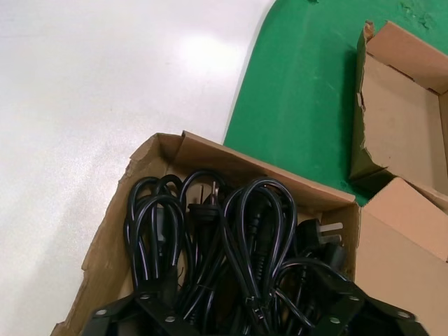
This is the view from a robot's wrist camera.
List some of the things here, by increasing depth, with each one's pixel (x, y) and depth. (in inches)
black power cable: [245, 271]; 7.3 in
brown cardboard box: [105, 266]; 7.8 in
brown cardboard box: [402, 253]; 11.4 in
green mat: [293, 110]; 13.8 in
brown cardboard box: [400, 129]; 16.1 in

